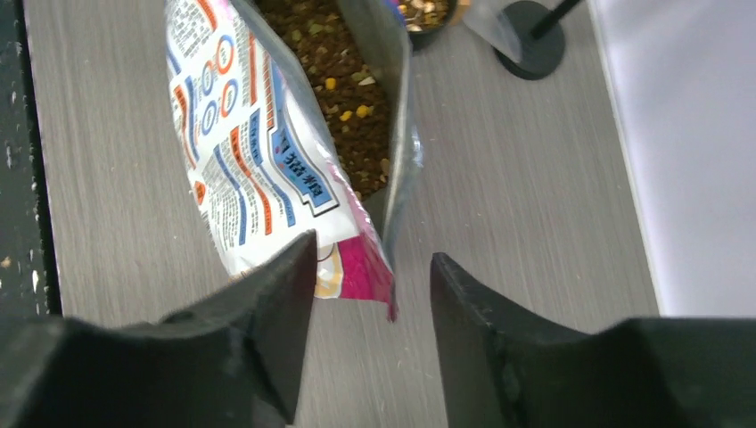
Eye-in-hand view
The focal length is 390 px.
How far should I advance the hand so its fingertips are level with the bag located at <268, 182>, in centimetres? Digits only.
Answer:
6.9
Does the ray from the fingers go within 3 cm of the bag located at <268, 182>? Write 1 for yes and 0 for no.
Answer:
0
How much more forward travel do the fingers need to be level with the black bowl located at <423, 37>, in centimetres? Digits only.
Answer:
36.7
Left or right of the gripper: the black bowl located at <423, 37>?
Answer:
right
